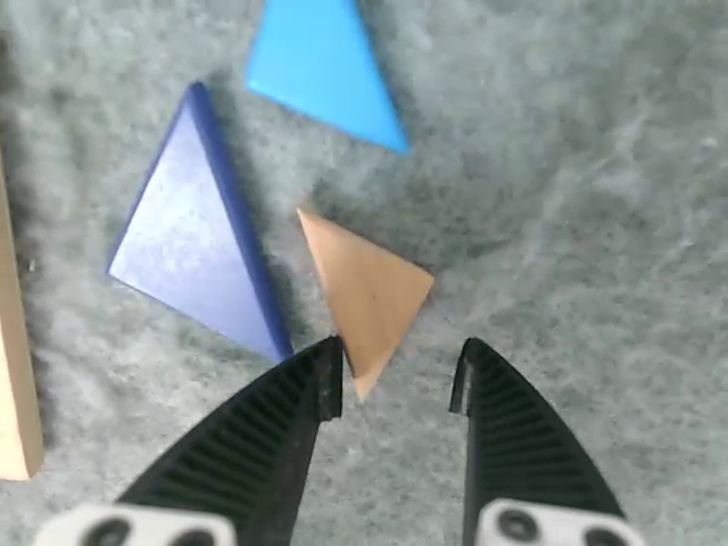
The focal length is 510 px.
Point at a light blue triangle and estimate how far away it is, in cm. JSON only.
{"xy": [321, 66], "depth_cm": 9.8}
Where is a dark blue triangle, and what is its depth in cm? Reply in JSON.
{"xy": [199, 239], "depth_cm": 11.5}
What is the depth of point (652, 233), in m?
0.118
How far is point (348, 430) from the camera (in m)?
0.147
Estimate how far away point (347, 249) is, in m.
0.116
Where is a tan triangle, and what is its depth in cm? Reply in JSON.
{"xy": [367, 290], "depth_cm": 11.9}
